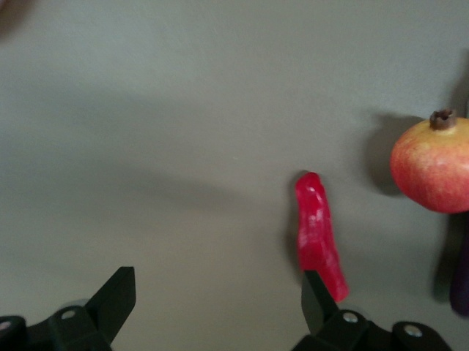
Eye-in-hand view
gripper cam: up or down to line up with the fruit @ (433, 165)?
Up
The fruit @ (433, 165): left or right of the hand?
Right
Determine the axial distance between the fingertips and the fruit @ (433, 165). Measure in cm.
5.4 cm
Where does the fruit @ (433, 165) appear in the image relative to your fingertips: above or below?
Above
